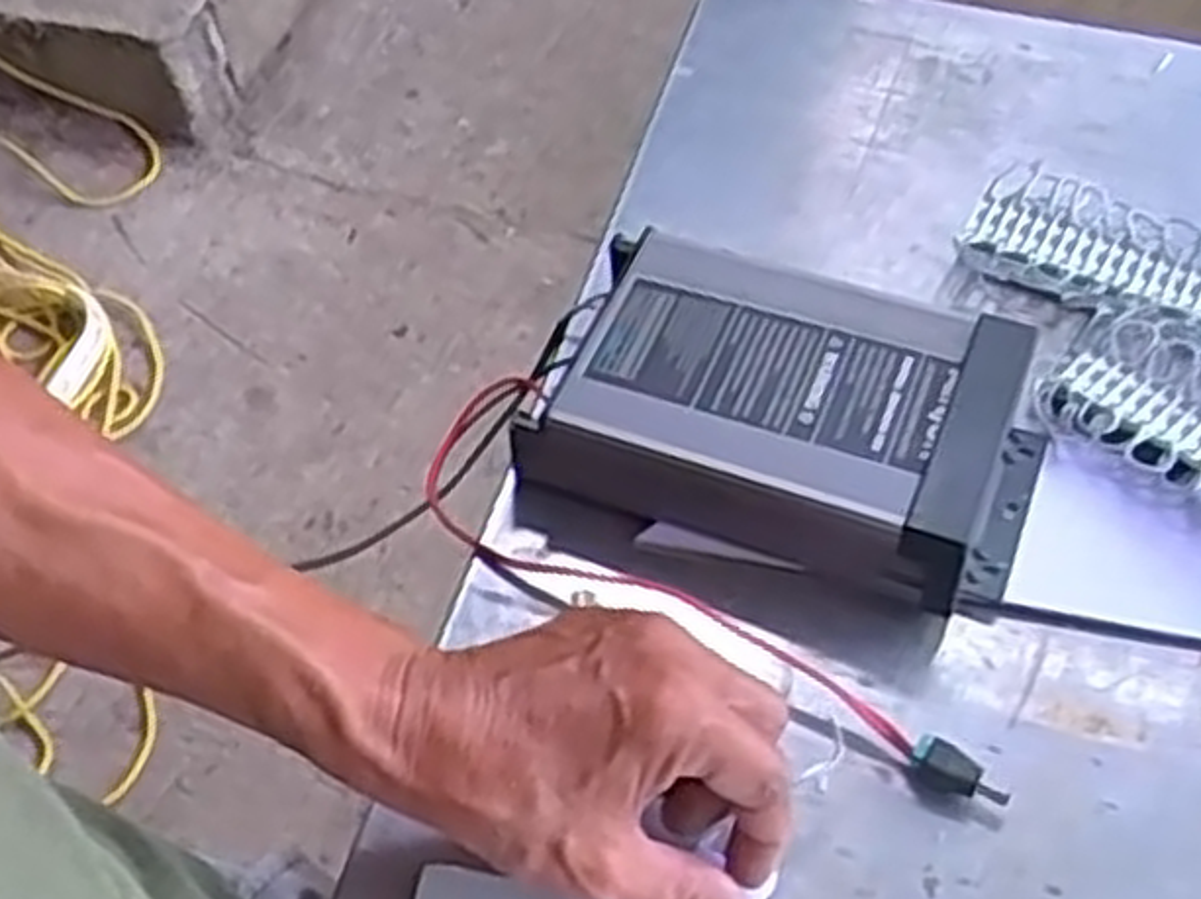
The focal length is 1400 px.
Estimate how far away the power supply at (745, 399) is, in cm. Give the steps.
Opposite edges: (575, 348), (1033, 490)
True size ≈ 18.8 cm
Size in pixels = √((1033 - 575)² + (490 - 348)²) = 480 px
Distance from the camera = focal length · true size / size in pixels = 1400 · 18.8 / 480 = 54.8 cm
